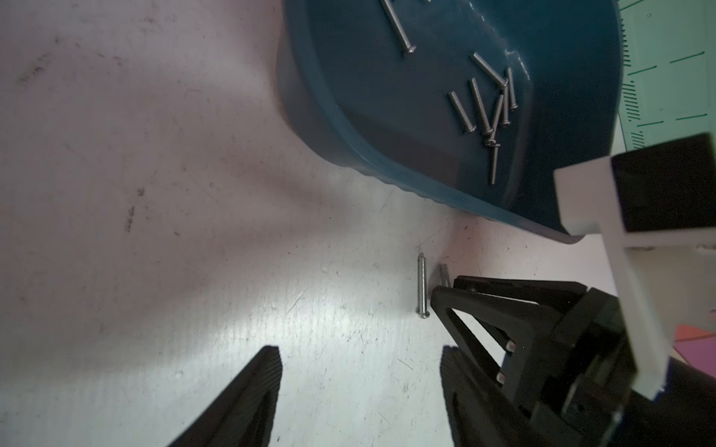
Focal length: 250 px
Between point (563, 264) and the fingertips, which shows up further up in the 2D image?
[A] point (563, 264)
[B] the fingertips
[A] point (563, 264)
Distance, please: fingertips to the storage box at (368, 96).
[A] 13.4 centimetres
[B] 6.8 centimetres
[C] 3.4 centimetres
[A] 13.4 centimetres
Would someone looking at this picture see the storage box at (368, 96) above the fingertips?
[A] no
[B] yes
[B] yes
